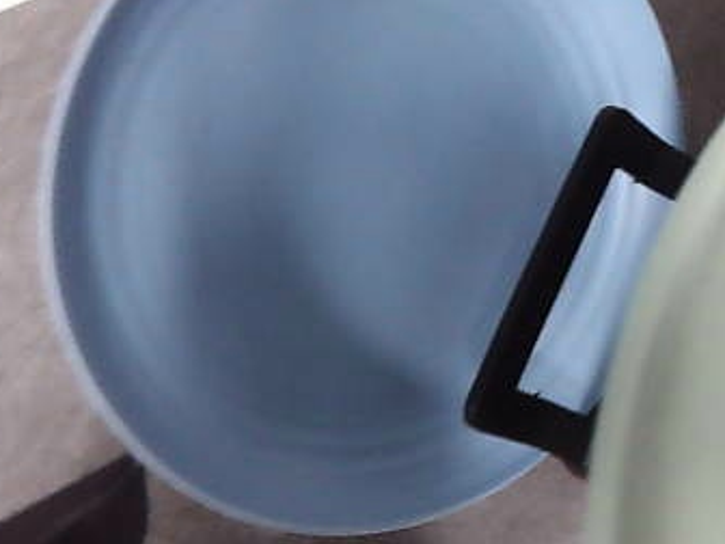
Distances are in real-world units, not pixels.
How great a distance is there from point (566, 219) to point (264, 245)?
3.50 inches

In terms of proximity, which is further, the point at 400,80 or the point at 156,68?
the point at 400,80

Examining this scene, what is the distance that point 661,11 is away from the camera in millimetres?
366

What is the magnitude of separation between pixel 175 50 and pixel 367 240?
0.263 feet

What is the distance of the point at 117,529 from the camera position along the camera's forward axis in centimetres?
10.8

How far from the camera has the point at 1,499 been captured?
563 millimetres

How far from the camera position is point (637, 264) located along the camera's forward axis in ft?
1.04

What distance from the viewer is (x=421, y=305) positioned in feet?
1.04

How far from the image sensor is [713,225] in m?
0.13

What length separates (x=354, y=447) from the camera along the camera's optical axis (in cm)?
30.8

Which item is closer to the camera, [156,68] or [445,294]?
[156,68]

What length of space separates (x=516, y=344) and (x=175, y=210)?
0.10 m

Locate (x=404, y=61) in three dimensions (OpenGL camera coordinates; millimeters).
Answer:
(13, 64, -296)

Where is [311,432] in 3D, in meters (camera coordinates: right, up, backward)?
(-0.015, -0.049, -0.301)

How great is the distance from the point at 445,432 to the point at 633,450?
189 millimetres

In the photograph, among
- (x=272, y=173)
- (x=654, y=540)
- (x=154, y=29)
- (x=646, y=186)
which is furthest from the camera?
(x=646, y=186)

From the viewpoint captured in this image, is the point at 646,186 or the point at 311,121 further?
the point at 646,186

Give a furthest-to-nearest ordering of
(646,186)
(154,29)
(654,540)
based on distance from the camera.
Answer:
(646,186)
(154,29)
(654,540)

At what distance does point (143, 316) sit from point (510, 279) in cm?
11.8

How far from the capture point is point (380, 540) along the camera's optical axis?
1.274ft

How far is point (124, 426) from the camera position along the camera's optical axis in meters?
0.27

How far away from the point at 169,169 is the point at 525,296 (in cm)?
10.6

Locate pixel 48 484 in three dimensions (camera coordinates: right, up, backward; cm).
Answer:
(-16.0, -11.0, -53.9)
